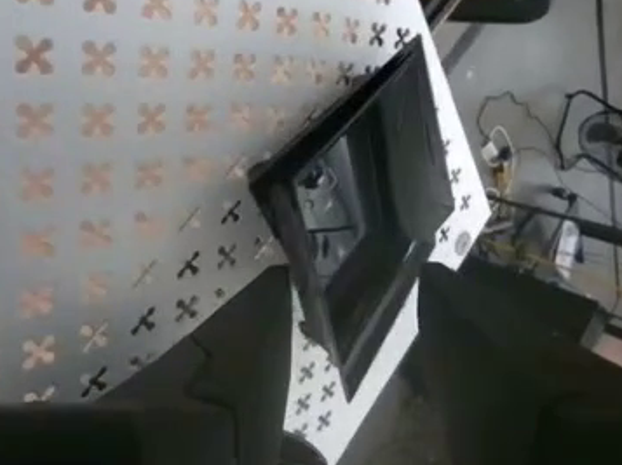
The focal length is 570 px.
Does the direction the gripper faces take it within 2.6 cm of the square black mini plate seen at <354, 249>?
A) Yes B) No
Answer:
A
